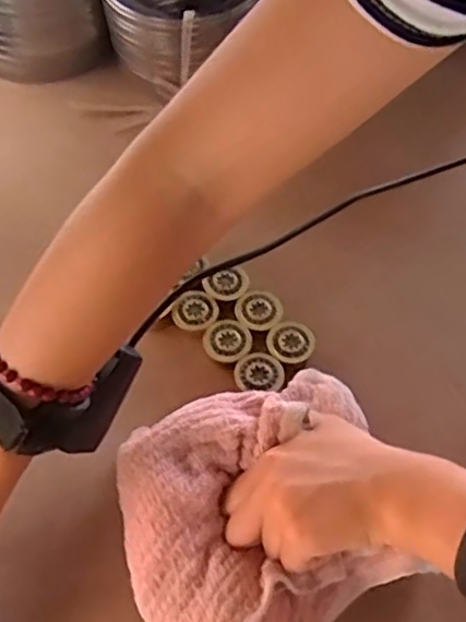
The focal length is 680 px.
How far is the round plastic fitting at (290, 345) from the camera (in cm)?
50.3
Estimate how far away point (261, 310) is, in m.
0.503
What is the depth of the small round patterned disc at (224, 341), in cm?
49.4
